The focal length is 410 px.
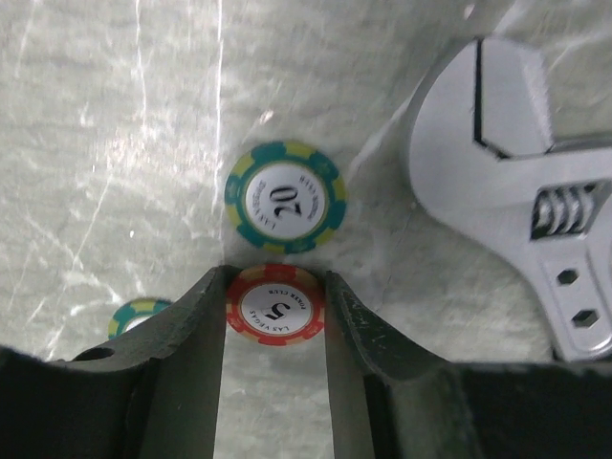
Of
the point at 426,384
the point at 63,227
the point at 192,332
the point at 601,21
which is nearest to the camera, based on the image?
the point at 426,384

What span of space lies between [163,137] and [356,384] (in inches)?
3.76

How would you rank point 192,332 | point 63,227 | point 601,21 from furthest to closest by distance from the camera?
point 63,227 → point 601,21 → point 192,332

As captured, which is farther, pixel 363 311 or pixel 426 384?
pixel 363 311

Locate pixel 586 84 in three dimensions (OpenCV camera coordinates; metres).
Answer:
(0.080, -0.042, 0.119)

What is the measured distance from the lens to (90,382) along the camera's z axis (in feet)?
0.142

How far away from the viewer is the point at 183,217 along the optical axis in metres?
0.142

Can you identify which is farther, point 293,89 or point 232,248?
point 232,248

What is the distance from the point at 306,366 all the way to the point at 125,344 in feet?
0.349

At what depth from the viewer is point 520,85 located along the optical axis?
10.8 cm

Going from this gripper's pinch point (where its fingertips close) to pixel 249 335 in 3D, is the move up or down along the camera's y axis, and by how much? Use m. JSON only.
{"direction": "down", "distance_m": 0.022}

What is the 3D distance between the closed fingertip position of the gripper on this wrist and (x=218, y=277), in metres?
0.026

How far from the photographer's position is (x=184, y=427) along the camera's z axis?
0.078m

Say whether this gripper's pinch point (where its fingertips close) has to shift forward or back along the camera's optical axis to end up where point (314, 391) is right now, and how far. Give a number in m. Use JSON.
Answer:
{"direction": "forward", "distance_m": 0.031}

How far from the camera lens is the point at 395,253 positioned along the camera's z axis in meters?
0.147

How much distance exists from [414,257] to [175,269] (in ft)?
0.286

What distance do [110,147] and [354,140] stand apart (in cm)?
7.8

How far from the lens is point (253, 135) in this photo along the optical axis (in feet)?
0.420

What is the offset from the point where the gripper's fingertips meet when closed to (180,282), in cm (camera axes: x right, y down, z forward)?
(-3.8, 0.2, 0.5)

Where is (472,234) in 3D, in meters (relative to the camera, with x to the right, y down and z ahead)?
(0.052, 0.002, 0.129)

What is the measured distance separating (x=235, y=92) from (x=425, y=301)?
0.329ft

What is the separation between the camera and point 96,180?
13.6 centimetres

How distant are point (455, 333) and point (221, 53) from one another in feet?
0.432

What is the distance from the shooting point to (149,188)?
13.7 cm

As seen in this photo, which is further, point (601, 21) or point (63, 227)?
point (63, 227)

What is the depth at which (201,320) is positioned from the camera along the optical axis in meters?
0.095

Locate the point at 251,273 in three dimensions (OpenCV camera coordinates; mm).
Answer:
(-19, 16, 147)
